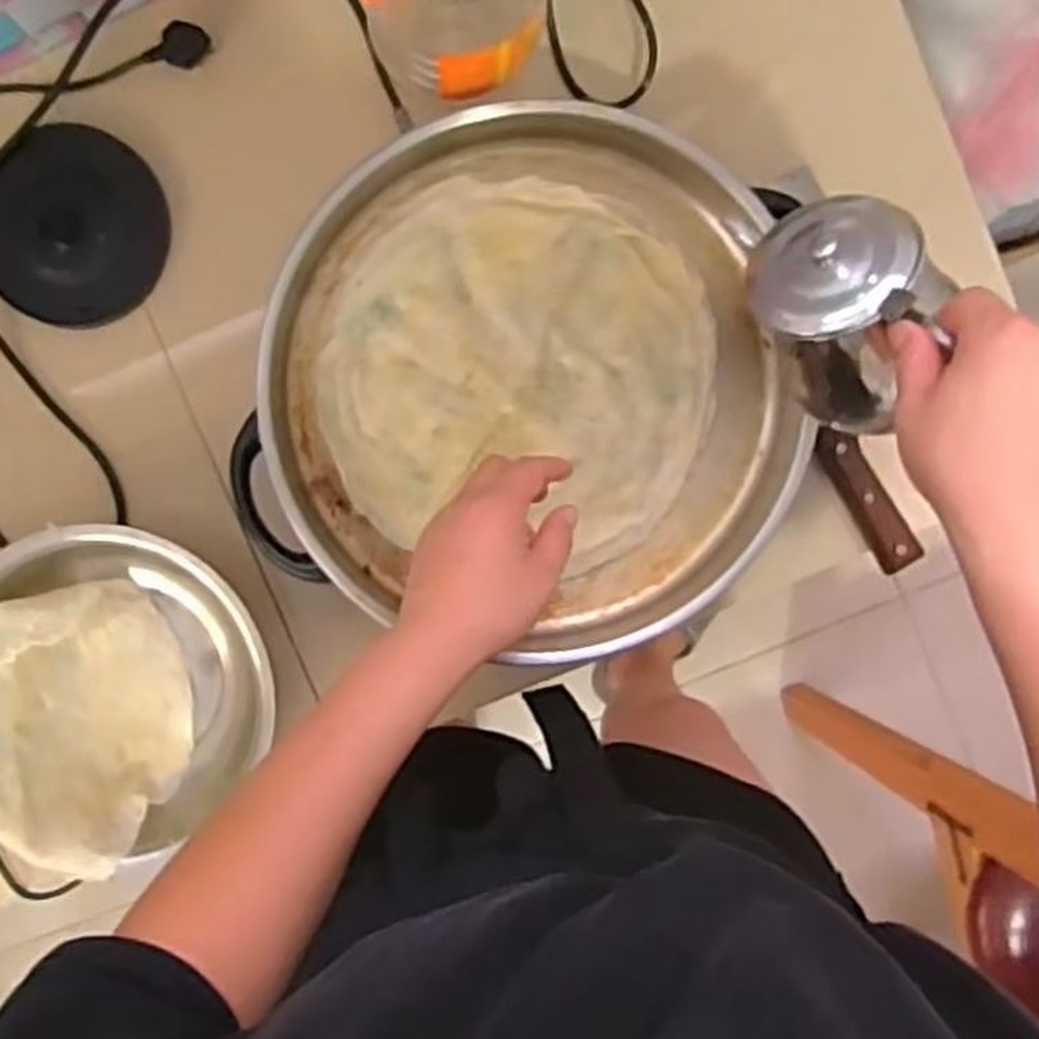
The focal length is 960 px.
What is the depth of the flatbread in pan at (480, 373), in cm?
66.3
